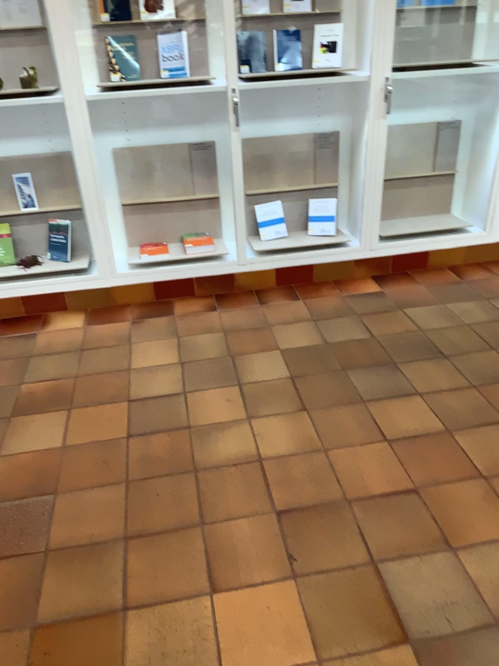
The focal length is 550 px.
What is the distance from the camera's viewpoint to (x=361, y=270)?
3.45 metres

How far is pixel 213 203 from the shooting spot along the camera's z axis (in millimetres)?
3535

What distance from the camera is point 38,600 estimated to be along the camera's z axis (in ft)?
5.17

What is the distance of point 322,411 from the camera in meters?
2.28

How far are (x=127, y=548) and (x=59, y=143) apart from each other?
93.4 inches

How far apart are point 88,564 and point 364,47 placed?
2.79 metres

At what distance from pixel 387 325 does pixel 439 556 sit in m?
1.41

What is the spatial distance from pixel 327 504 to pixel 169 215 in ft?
7.32

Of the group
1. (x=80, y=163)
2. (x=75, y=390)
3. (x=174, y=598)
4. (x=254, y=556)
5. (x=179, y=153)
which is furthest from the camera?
(x=179, y=153)

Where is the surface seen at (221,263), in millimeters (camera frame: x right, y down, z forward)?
(-168, -386, 3387)

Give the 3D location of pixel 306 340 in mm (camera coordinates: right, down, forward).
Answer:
(293, 76, 2781)

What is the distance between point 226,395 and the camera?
7.91ft

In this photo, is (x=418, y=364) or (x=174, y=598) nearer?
(x=174, y=598)

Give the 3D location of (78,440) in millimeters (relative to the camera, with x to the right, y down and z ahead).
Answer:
(-673, 450, 2184)

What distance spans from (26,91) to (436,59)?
238 centimetres

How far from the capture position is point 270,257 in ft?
11.3

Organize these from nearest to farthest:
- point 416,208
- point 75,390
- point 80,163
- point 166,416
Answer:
point 166,416 < point 75,390 < point 80,163 < point 416,208

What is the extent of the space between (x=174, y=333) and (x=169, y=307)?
0.30 m

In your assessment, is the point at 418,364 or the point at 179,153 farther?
the point at 179,153

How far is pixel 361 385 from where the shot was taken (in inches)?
95.6

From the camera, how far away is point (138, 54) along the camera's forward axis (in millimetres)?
2969

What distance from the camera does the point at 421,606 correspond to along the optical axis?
1515mm
